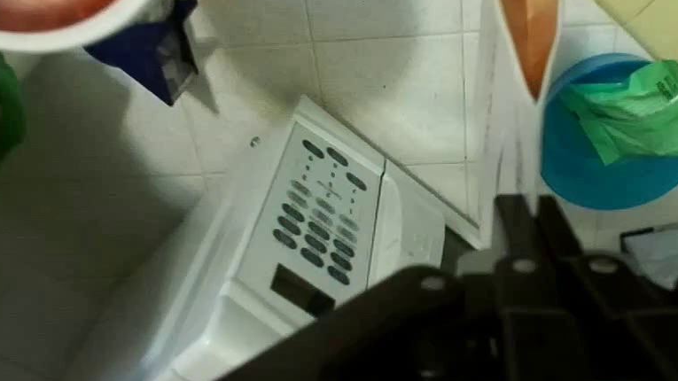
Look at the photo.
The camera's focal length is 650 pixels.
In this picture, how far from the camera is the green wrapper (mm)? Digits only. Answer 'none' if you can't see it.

417

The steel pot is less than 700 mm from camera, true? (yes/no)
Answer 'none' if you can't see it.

none

